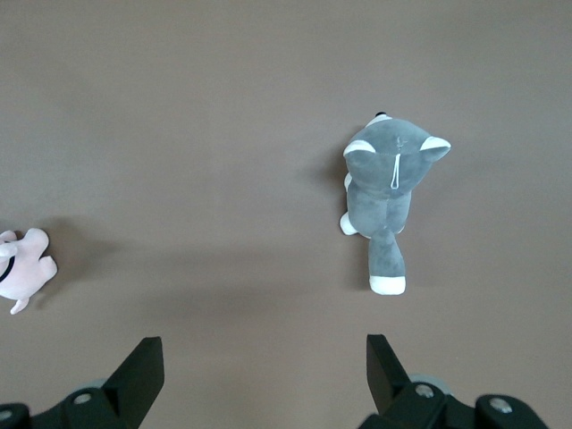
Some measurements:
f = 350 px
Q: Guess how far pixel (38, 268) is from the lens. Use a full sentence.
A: In camera coordinates, pixel (38, 268) has a depth of 58.7 cm.
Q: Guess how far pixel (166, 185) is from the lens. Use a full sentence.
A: In camera coordinates, pixel (166, 185) has a depth of 61.6 cm.
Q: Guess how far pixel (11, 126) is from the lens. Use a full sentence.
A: In camera coordinates, pixel (11, 126) has a depth of 61.1 cm.
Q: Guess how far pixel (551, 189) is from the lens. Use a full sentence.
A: In camera coordinates, pixel (551, 189) has a depth of 61.1 cm.
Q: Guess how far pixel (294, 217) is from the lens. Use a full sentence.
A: In camera coordinates, pixel (294, 217) has a depth of 61.7 cm.
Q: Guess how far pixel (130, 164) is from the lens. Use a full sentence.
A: In camera coordinates, pixel (130, 164) has a depth of 61.4 cm.
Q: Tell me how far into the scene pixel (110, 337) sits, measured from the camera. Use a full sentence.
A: Measured from the camera, pixel (110, 337) is 63.3 cm away.
